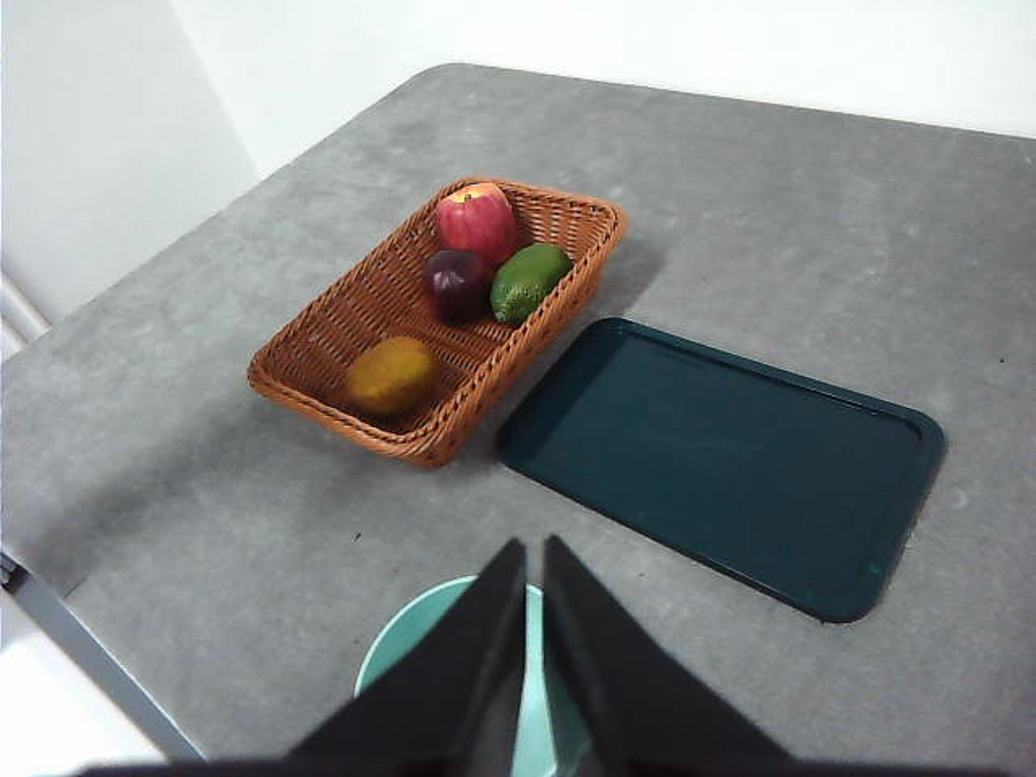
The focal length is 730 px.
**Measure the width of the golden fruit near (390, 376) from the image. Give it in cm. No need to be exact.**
I'd say 7cm.

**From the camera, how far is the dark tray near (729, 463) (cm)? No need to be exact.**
Maybe 49cm.

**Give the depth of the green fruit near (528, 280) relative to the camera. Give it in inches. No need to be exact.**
Looks like 22in.

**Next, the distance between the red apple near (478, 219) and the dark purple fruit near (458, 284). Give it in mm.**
Roughly 70mm in a straight line.

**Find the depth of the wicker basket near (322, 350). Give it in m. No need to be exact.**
Its depth is about 0.60m.

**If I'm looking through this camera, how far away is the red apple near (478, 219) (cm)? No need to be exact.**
Roughly 62cm from the viewpoint.

